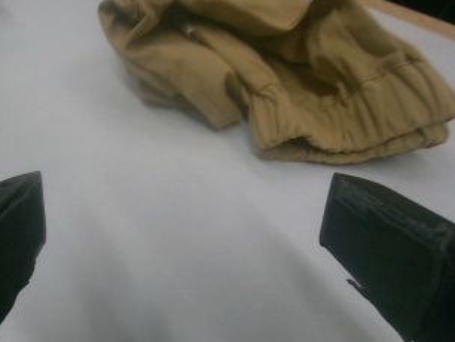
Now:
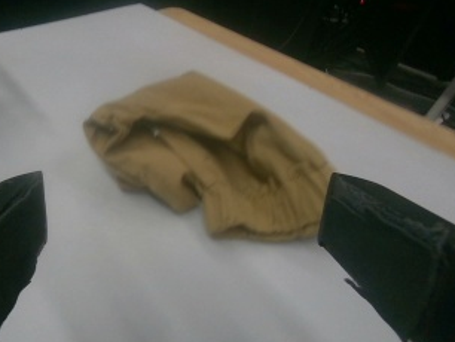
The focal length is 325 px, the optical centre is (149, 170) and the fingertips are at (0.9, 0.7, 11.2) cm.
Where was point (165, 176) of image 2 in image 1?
[204, 76]
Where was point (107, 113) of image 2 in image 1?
out of view
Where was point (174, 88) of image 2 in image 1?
out of view
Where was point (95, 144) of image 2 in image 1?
[113, 37]
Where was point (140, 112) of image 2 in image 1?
out of view
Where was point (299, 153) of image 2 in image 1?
[387, 42]
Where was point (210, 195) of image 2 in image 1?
[260, 103]
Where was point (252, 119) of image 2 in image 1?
[319, 3]
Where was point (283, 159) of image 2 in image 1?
[362, 53]
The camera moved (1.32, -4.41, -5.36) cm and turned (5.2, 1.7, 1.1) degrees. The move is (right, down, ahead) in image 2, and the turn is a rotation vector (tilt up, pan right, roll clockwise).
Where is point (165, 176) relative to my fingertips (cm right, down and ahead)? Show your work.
Match in image 1: (204, 76)
Lens distortion: small
With the camera's turn undone = (204, 76) rotated by (-5.2, -1.7, -1.1) degrees = (192, 107)
Shift in y = 107 - 176 = -69 px
Pixels from centre = 107 - 170 = -63 px
Depth = (focal length * move down - pixels from centre * move ahead) / shift = (325 * (-4.41) - (-63) * (-5.36)) / (-69) = (-1433.25 - 337.68) / (-69) = -1770.93 / (-69) = 25.7 cm
Right of the camera = (x - centre x) * depth / focal length = (165 - 149) * 25.7 / 325 = 1.3 cm
Down from the camera = (y - centre y) * depth / focal length = (176 - 170) * 25.7 / 325 = 0.5 cm
From the fingertips = (right, down, depth) - fingertips = (1.3, 0.5, 25.7) - (0.9, 0.7, 11.2) = (0.4, -0.2, 14.5) cm
If I closed now, would that point be between the fingertips? no
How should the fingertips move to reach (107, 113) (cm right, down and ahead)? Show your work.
Match in image 1: out of view, so can't triangulate
Depth by eye: about 26.0 cm
Right of the camera = (x - centre x) * depth / focal length = (107 - 149) * 26.0 / 325 = -3.4 cm
Down from the camera = (y - centre y) * depth / focal length = (113 - 170) * 26.0 / 325 = -4.6 cm
From the fingertips = (right, down, depth) - fingertips = (-3.4, -4.6, 26.0) - (0.9, 0.7, 11.2) = (-4.3, -5.3, 14.8) cm
If I closed now, would that point be between the fingertips? no
